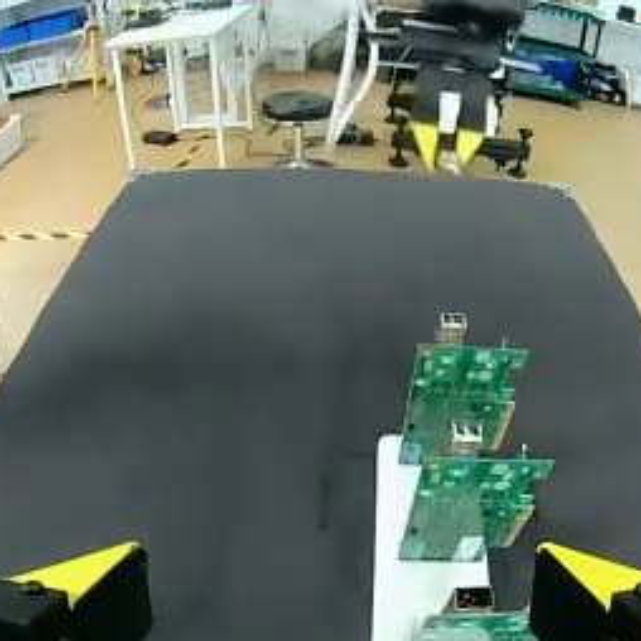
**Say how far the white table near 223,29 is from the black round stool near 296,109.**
~19.9 inches

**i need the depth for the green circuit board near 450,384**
~12.5 inches

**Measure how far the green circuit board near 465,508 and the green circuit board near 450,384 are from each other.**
~3.0 inches

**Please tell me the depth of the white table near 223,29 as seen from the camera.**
~73.7 inches

